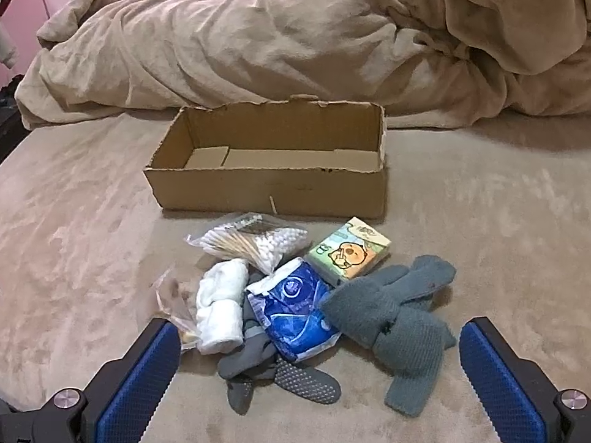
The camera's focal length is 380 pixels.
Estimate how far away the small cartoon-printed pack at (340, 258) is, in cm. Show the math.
Physical size ≈ 6.8 cm
Opposite edges: (319, 274), (378, 231)
Size in pixels = √((378 − 319)² + (274 − 231)²) = 73 px
Depth = focal length × physical size / size in pixels = 380 × 6.8 / 73 = 35.4 cm
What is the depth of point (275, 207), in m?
0.393
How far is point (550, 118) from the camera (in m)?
0.516
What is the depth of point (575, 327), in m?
0.278
